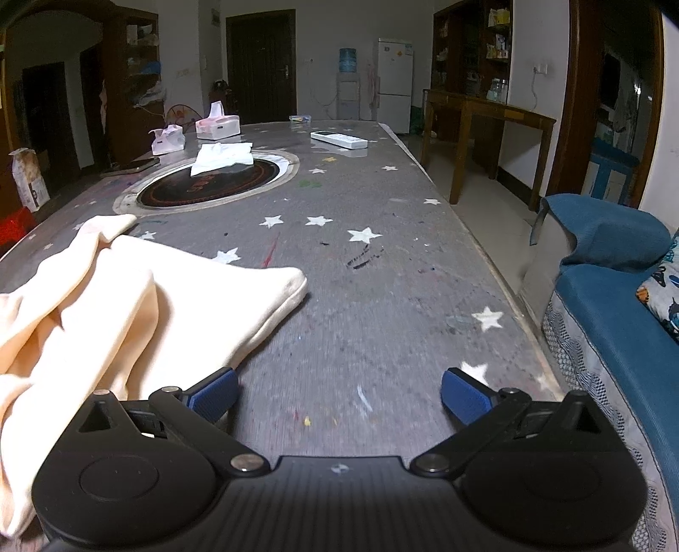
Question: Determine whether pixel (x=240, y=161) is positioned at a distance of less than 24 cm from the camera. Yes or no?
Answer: no

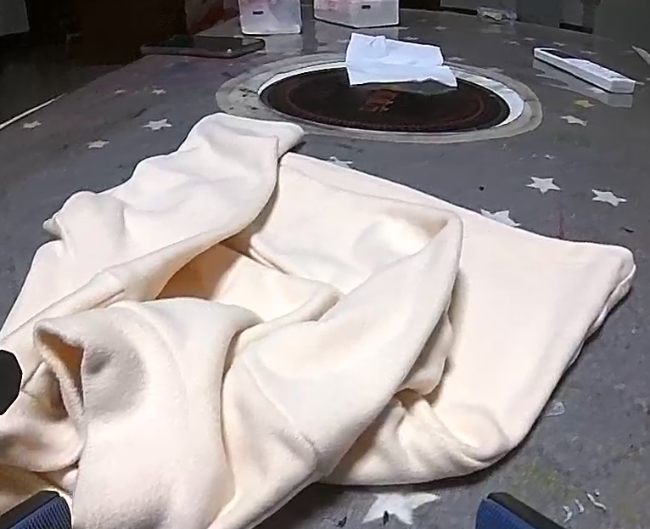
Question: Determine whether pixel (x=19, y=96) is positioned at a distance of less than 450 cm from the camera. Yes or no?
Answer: yes

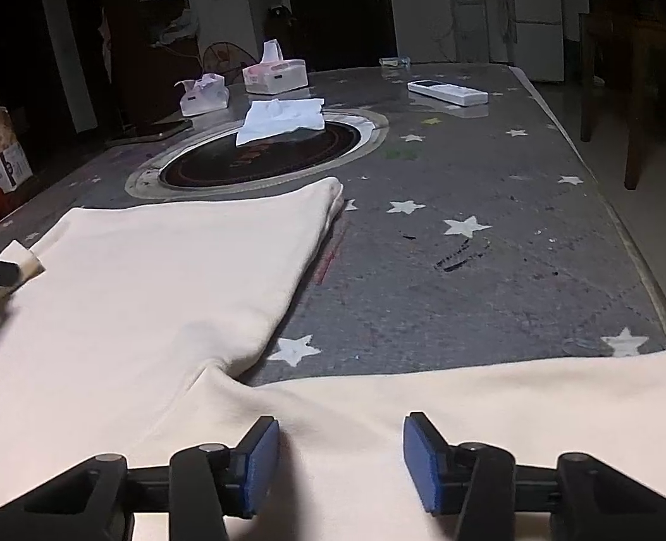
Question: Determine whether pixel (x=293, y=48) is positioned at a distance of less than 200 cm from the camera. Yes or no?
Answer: no

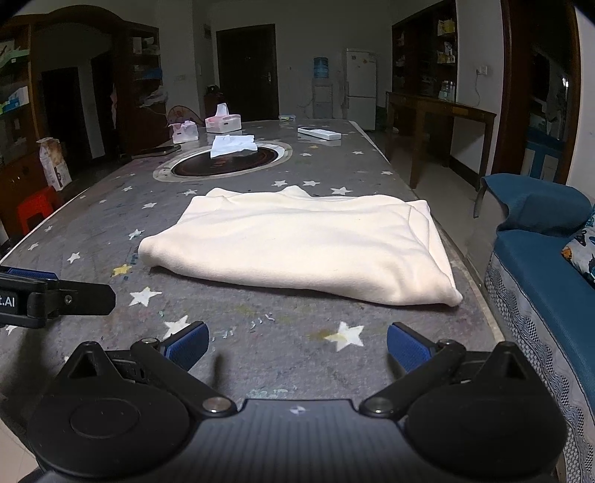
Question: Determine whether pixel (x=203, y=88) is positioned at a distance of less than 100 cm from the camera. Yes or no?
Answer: no

